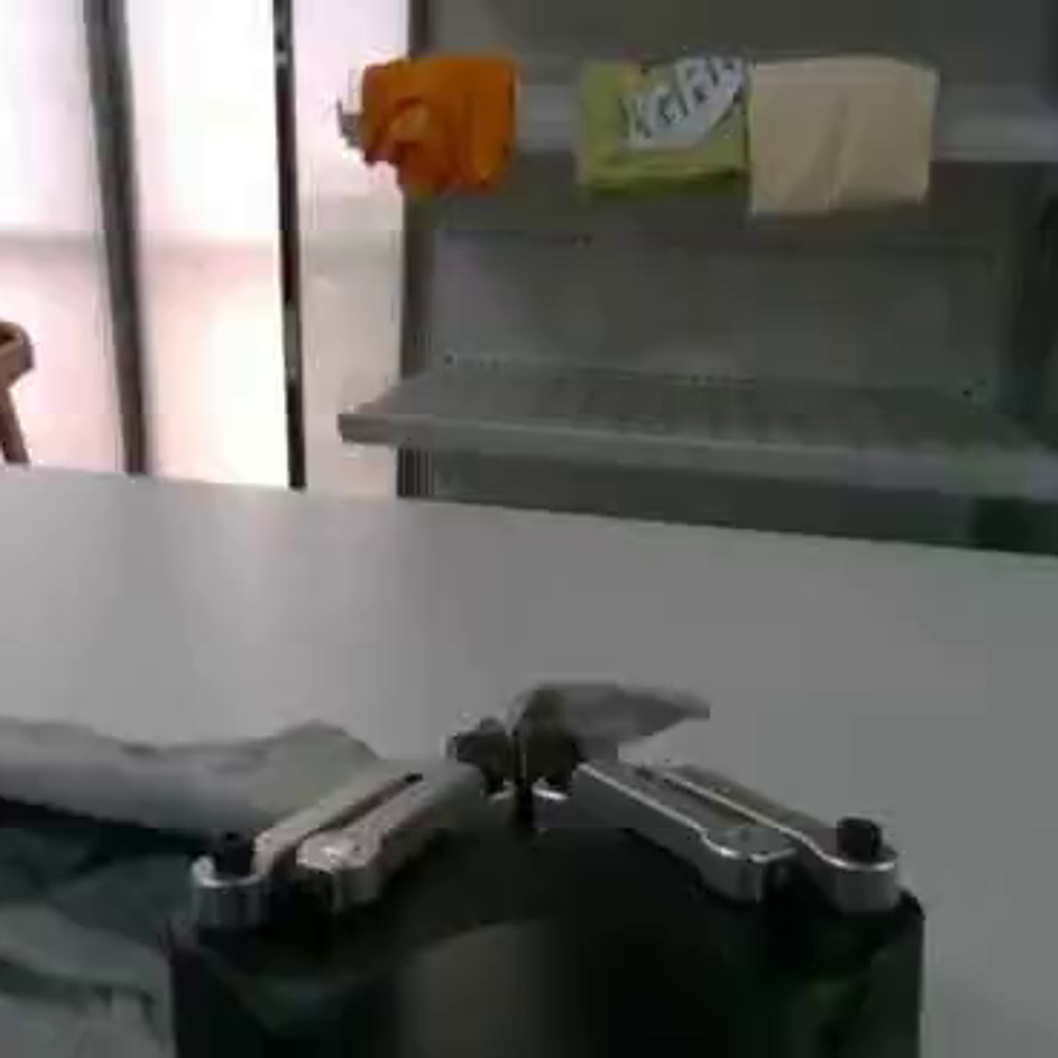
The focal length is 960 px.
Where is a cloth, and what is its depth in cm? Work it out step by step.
Location: (840, 110)
Edges: (748, 136), (932, 136)
Apparent size = 932 - 748 = 184 px
Physical size ≈ 19.1 cm
Distance from the camera = focal length × physical size / apparent size = 960 × 19.1 / 184 = 99.7 cm
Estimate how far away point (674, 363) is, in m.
1.490
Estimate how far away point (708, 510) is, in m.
1.505
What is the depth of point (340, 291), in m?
1.780
